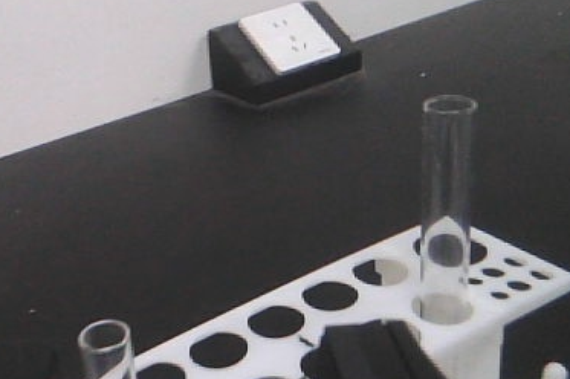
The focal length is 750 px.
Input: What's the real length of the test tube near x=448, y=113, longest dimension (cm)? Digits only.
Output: 8.9
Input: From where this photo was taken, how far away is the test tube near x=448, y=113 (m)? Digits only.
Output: 0.265
